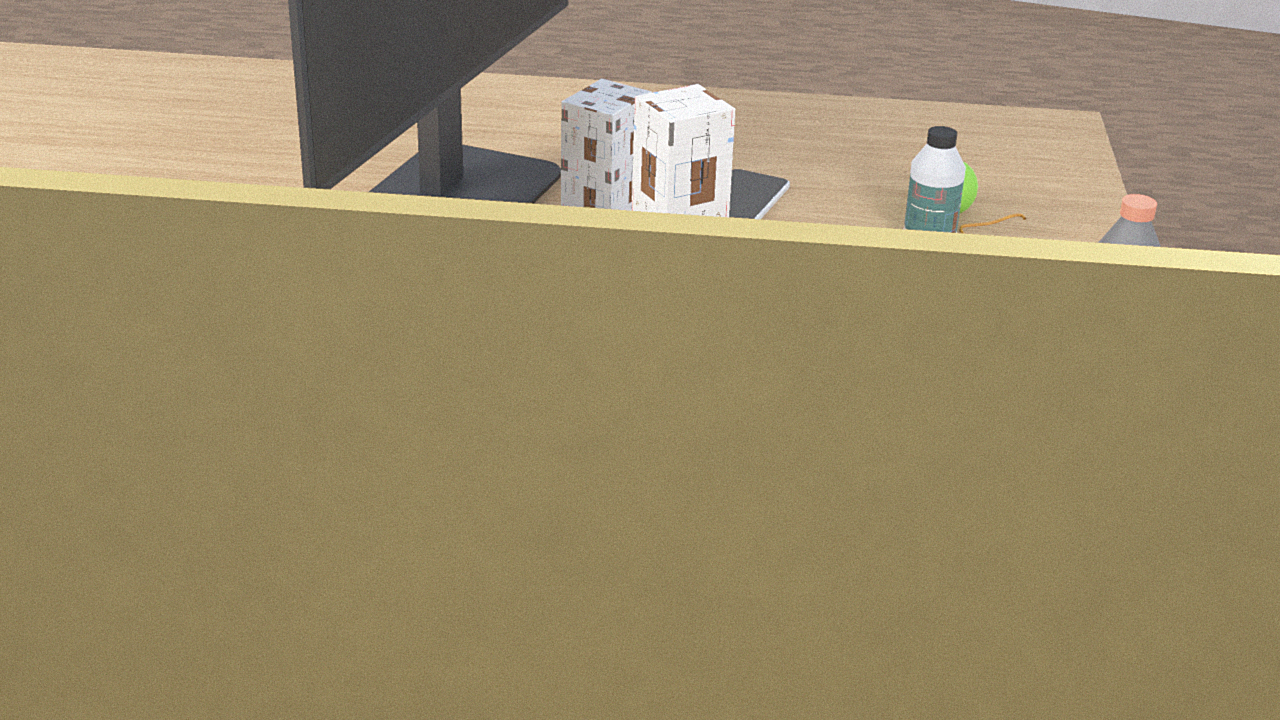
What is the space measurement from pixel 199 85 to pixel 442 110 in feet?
1.539

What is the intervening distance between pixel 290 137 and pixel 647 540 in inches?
48.46

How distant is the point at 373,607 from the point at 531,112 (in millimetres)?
1226

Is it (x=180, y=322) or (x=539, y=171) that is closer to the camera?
(x=180, y=322)

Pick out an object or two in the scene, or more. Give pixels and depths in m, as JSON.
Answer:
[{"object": "bottle", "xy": [936, 184], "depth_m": 1.742}, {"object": "box", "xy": [598, 146], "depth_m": 1.760}]

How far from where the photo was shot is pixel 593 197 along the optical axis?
1.793m

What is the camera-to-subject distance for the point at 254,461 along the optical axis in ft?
2.885

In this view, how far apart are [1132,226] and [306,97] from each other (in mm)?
743

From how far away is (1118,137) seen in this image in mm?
3665

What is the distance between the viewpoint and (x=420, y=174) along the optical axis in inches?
72.14

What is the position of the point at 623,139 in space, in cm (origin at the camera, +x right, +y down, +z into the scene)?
(-1.7, -22.8, 176.7)

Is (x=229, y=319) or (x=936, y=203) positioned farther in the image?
(x=936, y=203)

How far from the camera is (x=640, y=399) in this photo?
2.743ft

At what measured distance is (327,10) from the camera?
1512 millimetres

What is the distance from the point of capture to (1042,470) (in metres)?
0.834

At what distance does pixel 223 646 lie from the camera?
94.7 centimetres

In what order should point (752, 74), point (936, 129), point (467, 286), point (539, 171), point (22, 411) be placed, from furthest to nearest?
point (752, 74)
point (539, 171)
point (936, 129)
point (22, 411)
point (467, 286)

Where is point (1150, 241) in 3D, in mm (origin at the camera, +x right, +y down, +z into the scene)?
(456, -106, 1524)
